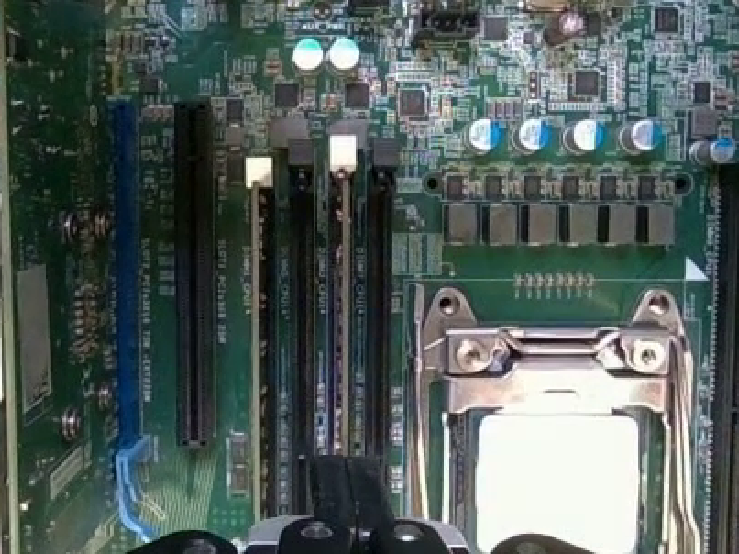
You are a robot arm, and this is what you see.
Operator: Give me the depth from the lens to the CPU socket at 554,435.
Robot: 19.7 centimeters
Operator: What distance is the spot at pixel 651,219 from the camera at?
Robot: 19.6 centimeters
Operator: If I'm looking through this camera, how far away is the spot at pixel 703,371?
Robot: 20.6 centimeters
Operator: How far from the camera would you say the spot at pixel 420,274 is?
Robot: 19.6 centimeters
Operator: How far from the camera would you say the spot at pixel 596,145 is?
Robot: 19.1 centimeters
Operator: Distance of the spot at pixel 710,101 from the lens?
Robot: 20.0 centimeters
